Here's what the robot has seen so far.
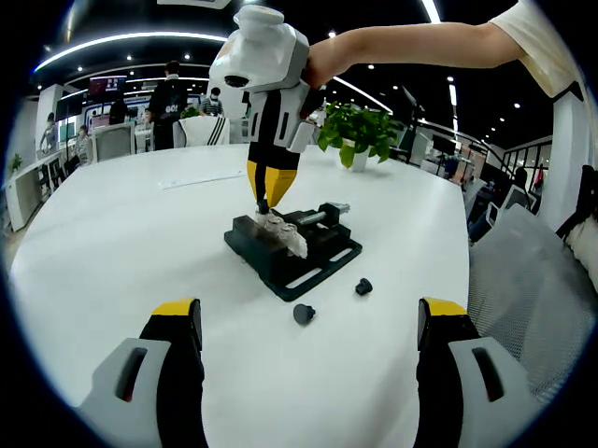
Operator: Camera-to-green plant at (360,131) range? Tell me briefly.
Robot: 71.2 centimeters.
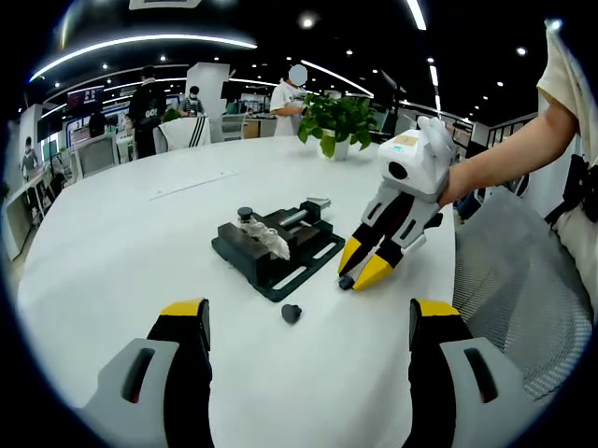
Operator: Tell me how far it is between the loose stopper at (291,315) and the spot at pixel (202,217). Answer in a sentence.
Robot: They're about 24.7 centimeters apart.
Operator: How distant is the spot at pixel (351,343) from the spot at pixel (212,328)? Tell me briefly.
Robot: About 13.3 centimeters, straight-line.
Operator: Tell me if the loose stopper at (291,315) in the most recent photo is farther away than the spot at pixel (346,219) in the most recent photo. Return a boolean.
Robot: false
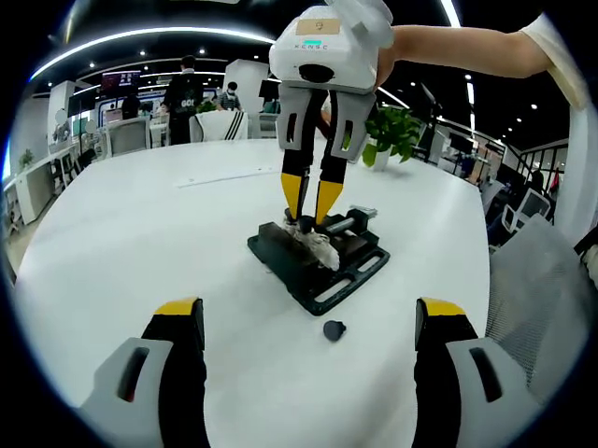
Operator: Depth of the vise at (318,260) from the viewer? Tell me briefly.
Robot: Close to 17.6 centimeters.
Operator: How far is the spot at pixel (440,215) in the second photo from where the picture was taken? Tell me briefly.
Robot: 19.7 centimeters.
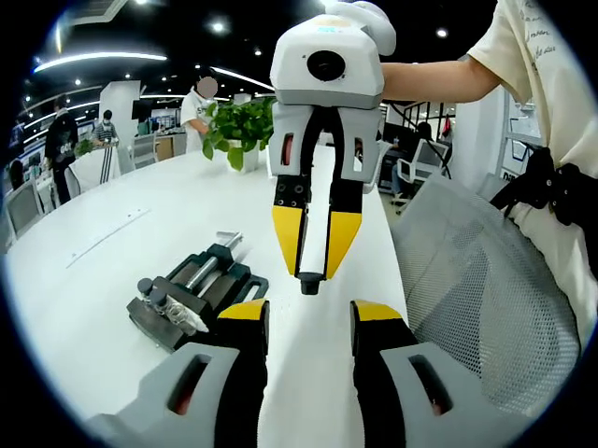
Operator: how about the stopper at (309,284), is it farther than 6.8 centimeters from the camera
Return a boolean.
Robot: true
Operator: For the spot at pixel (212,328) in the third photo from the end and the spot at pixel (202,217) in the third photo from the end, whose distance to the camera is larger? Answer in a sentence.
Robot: The spot at pixel (202,217) in the third photo from the end is more distant.
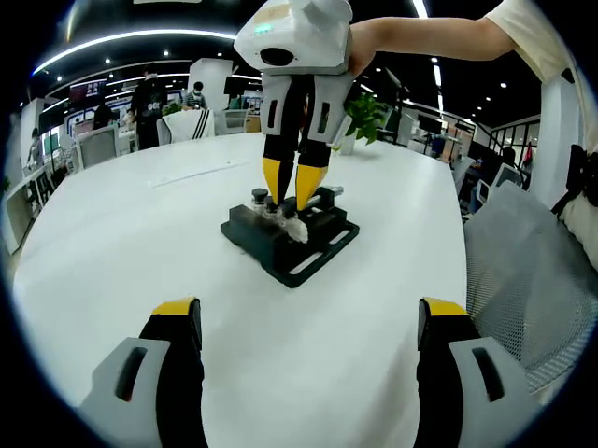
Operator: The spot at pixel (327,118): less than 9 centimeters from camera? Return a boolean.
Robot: false
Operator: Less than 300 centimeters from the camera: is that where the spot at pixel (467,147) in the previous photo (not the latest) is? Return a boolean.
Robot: true
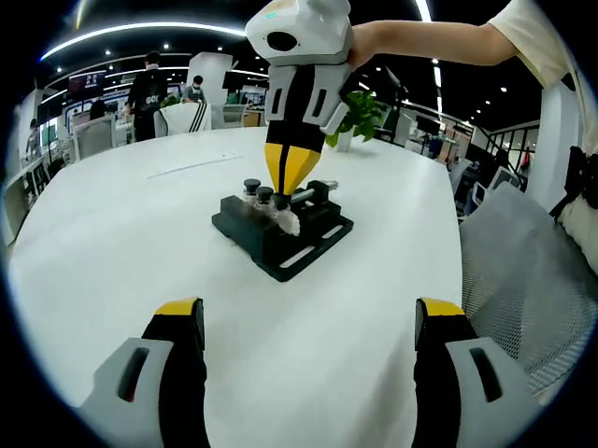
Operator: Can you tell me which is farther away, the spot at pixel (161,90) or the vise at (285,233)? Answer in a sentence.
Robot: My answer is the spot at pixel (161,90).
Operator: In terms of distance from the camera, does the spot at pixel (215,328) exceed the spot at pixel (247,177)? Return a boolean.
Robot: false
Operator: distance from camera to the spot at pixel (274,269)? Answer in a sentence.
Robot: That's 18.3 centimeters.
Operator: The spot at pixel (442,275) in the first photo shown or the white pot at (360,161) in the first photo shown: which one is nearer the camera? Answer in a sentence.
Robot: The nearer one is the spot at pixel (442,275) in the first photo shown.
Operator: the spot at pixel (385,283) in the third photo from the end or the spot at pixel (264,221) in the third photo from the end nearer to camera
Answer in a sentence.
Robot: The spot at pixel (385,283) in the third photo from the end is closest.
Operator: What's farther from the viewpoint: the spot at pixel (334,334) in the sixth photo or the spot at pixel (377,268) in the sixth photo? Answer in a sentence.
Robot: The more distant is the spot at pixel (377,268) in the sixth photo.
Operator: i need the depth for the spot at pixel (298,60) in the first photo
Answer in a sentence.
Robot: Its depth is about 13.1 centimeters.
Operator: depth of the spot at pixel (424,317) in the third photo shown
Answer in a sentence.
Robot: It's about 7.9 centimeters away.
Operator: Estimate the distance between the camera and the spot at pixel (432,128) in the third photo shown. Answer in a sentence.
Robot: It's about 174.1 centimeters away.
